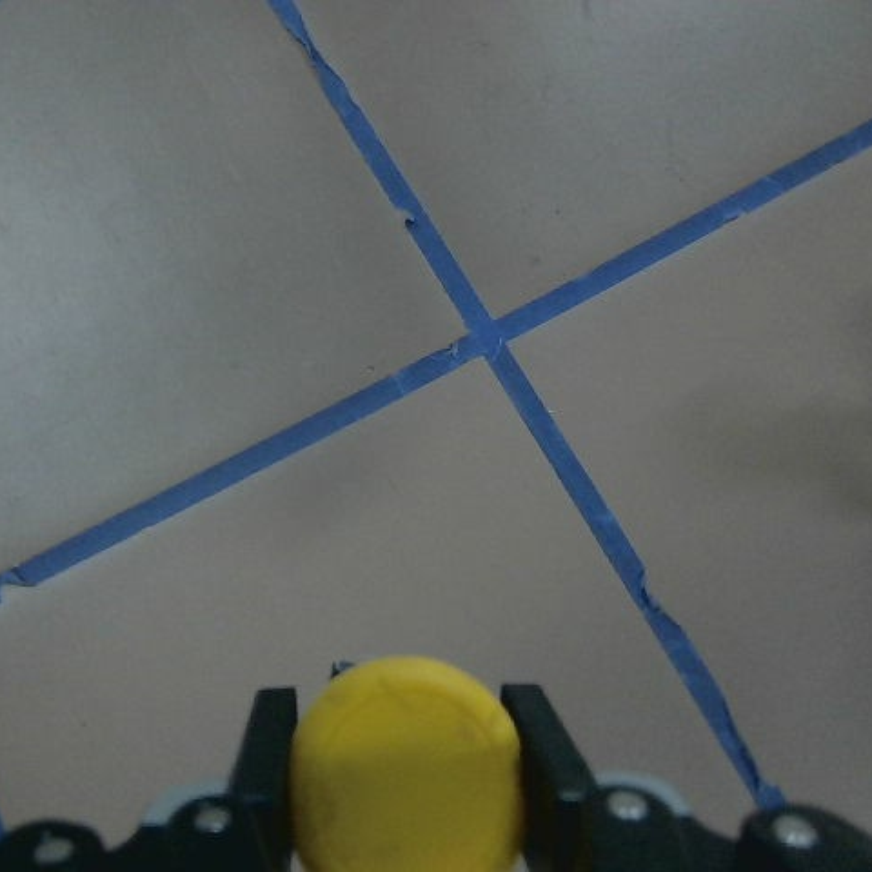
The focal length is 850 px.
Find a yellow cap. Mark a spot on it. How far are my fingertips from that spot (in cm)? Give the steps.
Where the fingertips would meet: at (396, 740), depth ~ 16.0 cm
Yellow cap: at (406, 758), depth ~ 13.6 cm
Forward = object depth - fingertip depth = 13.6 - 16.0 = -2.4 cm
Right of the fingertips ~ 0.0 cm
Down from the fingertips ~ -0.6 cm
Straight-line distance = sqrt(forward**2 + right**2 + down**2) = sqrt((-2.4)**2 + 0.0**2 + (-0.6)**2) = 2.5 cm
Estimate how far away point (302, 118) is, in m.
0.351
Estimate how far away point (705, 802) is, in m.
0.289
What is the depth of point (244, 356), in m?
0.327
